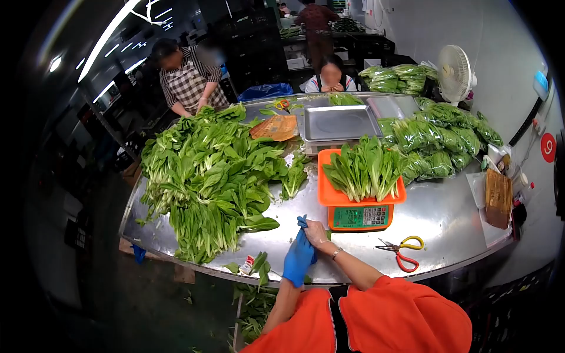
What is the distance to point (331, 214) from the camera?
59.2 cm

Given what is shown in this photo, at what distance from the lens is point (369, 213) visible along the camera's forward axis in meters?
0.57

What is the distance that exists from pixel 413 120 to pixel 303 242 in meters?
0.69

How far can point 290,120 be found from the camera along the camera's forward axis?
96.5 cm

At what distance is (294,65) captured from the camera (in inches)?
103.16

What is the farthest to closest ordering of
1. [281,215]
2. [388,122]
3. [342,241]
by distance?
1. [388,122]
2. [281,215]
3. [342,241]

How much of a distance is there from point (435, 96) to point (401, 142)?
2.270 ft

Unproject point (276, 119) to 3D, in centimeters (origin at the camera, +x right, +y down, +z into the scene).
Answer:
(-9.4, -32.7, 100.4)

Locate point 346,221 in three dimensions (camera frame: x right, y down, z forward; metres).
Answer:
(0.181, 0.154, 0.585)

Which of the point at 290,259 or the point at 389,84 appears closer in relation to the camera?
the point at 290,259

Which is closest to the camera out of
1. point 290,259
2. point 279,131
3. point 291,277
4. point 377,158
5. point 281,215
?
point 291,277

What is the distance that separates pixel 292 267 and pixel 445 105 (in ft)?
3.34

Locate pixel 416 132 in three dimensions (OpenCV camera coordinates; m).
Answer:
(0.513, -0.182, 0.606)

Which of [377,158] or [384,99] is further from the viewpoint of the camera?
[384,99]

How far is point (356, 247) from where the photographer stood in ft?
1.85

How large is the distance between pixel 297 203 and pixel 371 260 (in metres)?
0.36

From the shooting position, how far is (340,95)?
0.99 metres

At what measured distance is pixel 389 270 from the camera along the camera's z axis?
49.1 cm

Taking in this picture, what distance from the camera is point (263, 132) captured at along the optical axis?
0.94 meters

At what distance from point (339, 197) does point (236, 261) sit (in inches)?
17.34

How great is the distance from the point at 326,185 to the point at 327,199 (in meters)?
0.05

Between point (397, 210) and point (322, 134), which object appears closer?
point (397, 210)

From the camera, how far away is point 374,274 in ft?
1.25
